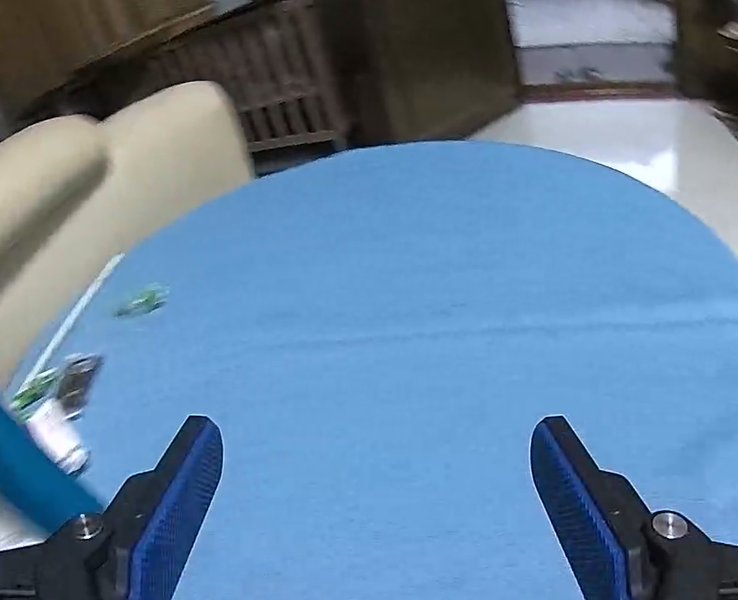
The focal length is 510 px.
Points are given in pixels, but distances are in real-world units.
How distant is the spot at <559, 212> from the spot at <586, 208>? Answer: It comes to 3.2 cm.
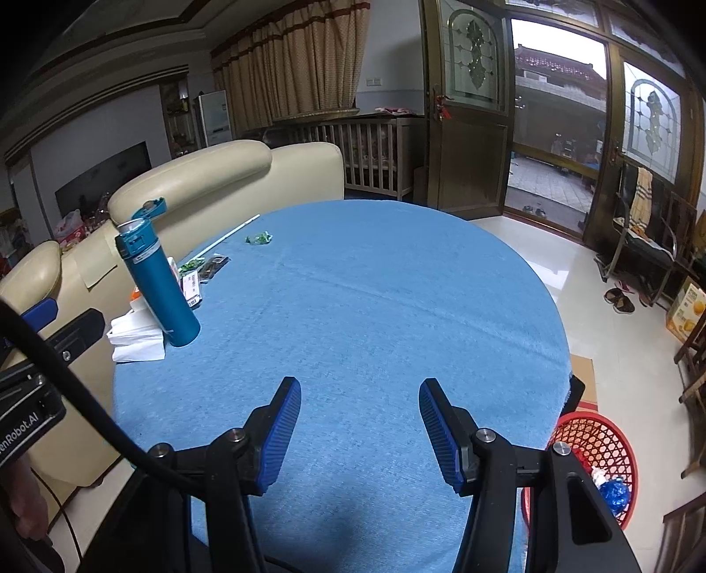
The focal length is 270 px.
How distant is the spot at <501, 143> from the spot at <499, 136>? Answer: It comes to 6.5 cm.
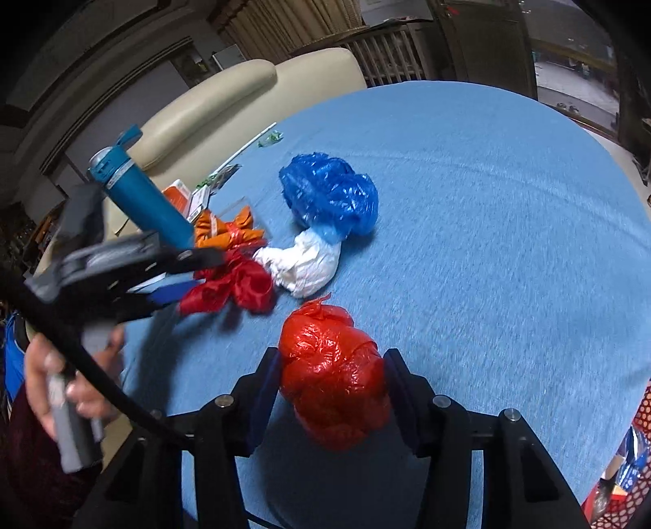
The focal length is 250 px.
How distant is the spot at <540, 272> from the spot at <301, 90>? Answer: It comes to 81.4 cm.
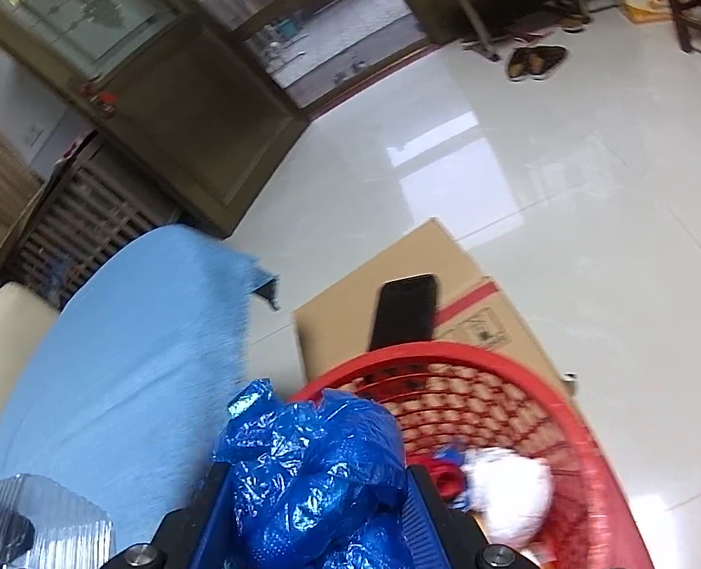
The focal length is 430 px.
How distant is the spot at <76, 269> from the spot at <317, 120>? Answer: It comes to 166.6 cm.
